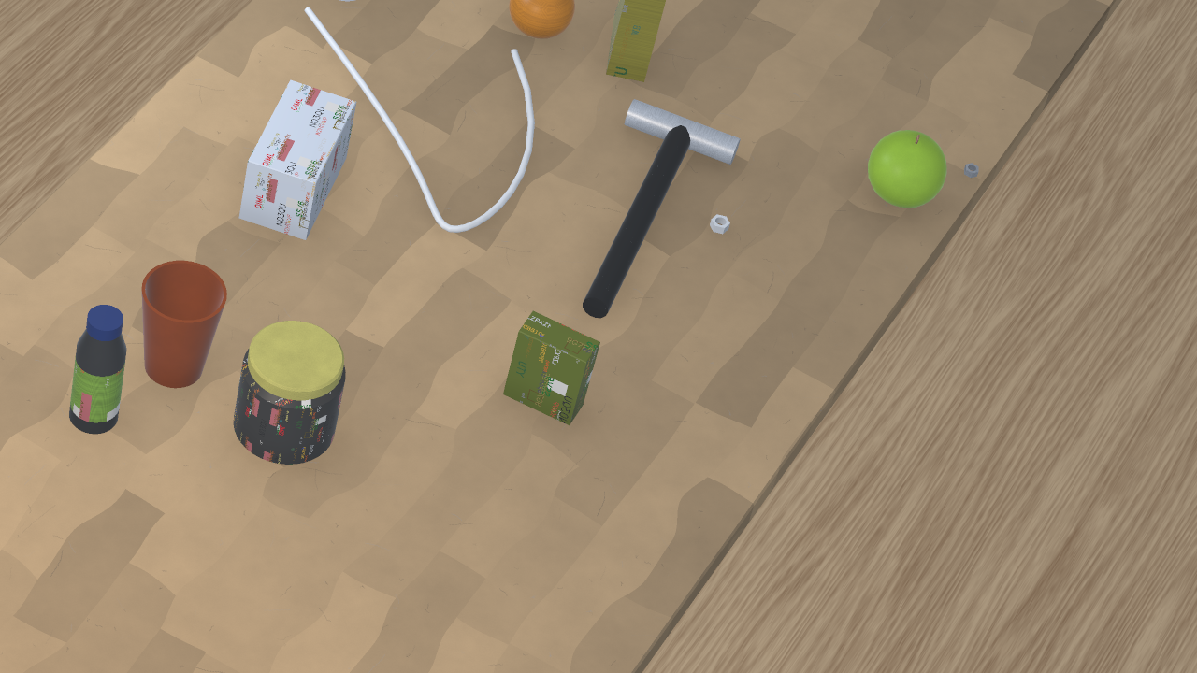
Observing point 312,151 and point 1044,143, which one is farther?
point 1044,143

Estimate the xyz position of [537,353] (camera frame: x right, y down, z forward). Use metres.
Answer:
(-0.054, 0.015, 3.058)

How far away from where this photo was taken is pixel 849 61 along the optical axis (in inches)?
137.95

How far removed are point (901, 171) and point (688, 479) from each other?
0.43 meters

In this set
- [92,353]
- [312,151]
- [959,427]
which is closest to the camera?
[92,353]

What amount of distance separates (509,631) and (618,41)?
0.71 m

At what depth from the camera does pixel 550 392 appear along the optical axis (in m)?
3.08

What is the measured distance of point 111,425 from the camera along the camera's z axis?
299.7 cm

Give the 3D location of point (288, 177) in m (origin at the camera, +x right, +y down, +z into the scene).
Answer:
(-0.280, -0.144, 3.144)

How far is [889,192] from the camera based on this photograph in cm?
333.6

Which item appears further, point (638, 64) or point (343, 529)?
point (638, 64)

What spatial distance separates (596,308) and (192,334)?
402mm

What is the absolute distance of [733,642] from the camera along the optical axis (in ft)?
12.32

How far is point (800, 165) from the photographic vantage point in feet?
11.11

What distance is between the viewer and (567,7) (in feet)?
11.18

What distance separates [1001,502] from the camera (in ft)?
13.02

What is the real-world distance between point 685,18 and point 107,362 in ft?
2.74
